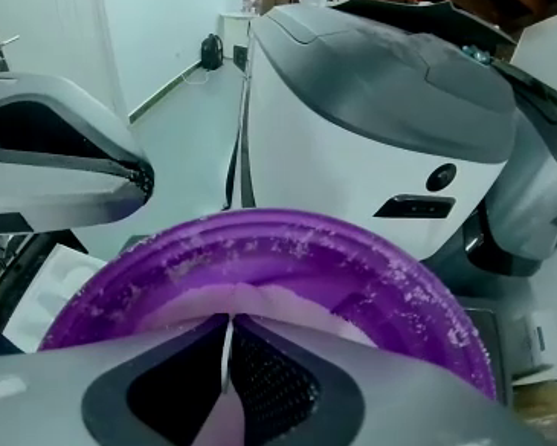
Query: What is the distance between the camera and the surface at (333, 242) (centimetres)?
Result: ~10.7 centimetres.
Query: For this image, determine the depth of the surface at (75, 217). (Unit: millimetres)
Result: ~70 millimetres.
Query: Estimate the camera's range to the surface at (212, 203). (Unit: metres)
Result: ~1.453 metres.
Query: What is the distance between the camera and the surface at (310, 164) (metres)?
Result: ~0.316 metres.
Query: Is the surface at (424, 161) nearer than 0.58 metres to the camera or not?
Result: Yes.
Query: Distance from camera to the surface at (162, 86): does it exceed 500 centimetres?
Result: No.
